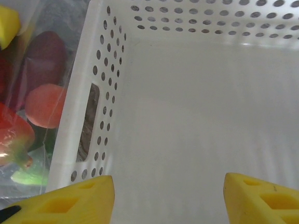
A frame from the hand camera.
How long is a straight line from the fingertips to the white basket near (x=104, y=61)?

Approximately 14.0 centimetres

